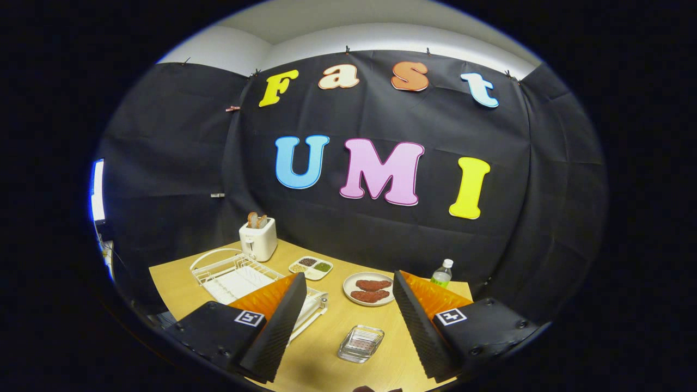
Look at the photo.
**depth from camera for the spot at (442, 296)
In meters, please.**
Measured from the camera, the spot at (442, 296) is 0.090 meters away.

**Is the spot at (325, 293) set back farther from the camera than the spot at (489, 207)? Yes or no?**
no

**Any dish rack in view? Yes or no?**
yes

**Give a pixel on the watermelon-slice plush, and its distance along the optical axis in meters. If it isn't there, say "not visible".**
not visible

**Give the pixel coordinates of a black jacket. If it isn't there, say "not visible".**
not visible

